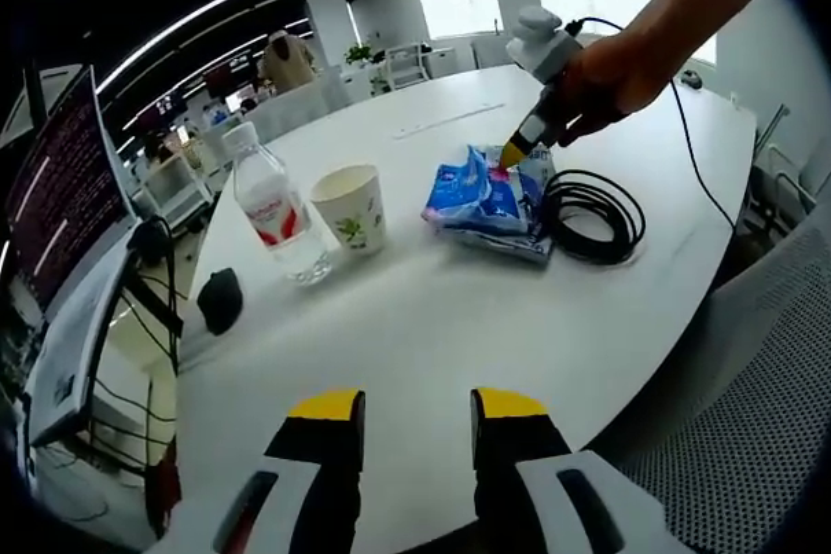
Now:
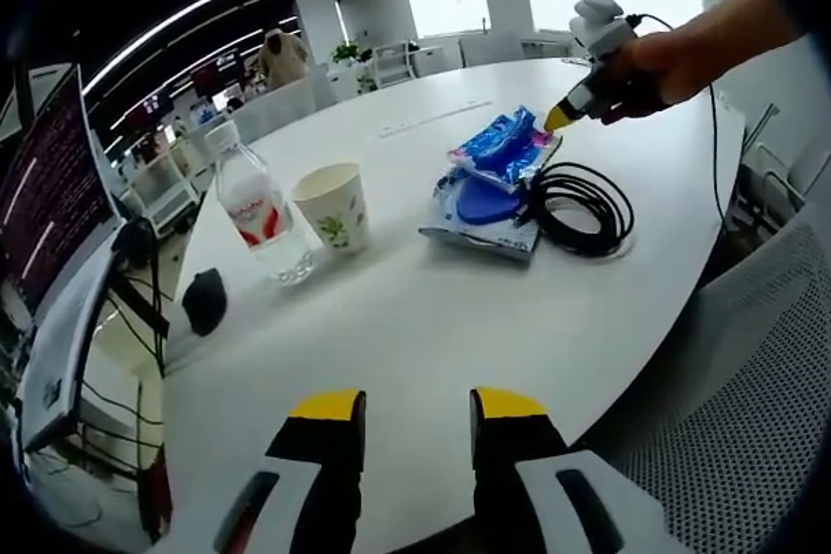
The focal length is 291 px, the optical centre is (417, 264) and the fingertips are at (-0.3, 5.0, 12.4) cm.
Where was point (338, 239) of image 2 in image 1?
[356, 240]
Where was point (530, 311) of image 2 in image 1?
[544, 315]
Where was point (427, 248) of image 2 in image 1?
[444, 249]
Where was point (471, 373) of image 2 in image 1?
[480, 375]
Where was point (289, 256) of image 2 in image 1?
[306, 256]
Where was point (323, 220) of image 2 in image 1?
[341, 221]
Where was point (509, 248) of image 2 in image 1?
[525, 250]
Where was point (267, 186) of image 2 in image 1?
[284, 187]
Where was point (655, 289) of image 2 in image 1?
[666, 295]
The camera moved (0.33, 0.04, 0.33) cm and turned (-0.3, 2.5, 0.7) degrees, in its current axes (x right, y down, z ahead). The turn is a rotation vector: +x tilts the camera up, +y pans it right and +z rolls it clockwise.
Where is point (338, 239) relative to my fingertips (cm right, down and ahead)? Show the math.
Same point in image 1: (356, 240)
Lens distortion: small
With the camera's turn undone = (356, 240) rotated by (0.3, -2.5, -0.7) degrees = (342, 239)
Disparity in x = 342 - 338 = 4 px, too small to triangulate
Depth: about 28.2 cm
Right of the camera: about -7.9 cm
Down from the camera: about -2.4 cm
From the fingertips = (right, down, depth) - fingertips = (-7.9, -2.4, 28.2) - (-0.3, 5.0, 12.4) = (-7.6, -7.4, 15.8) cm
Between the fingers? no
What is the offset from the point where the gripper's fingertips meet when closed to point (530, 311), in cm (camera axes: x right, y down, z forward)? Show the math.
Same point in image 1: (544, 315)
Lens distortion: small
With the camera's turn undone = (544, 315) rotated by (0.3, -2.5, -0.7) degrees = (530, 311)
Disparity in x = 530 - 530 = 0 px, too small to triangulate
Depth: about 21.2 cm
Right of the camera: about 8.8 cm
Down from the camera: about 3.7 cm
From the fingertips = (right, down, depth) - fingertips = (8.8, 3.7, 21.2) - (-0.3, 5.0, 12.4) = (9.1, -1.3, 8.8) cm
Between the fingers? no
